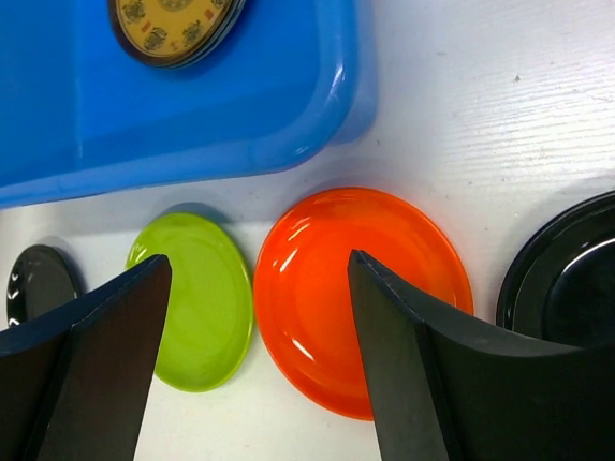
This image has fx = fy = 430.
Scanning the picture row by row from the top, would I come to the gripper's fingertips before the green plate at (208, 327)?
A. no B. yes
B
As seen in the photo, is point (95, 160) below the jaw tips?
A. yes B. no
B
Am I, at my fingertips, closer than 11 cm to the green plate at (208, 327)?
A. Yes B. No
B
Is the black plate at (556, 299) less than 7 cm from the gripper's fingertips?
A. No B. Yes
A
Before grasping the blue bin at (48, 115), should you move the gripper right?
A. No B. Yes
A
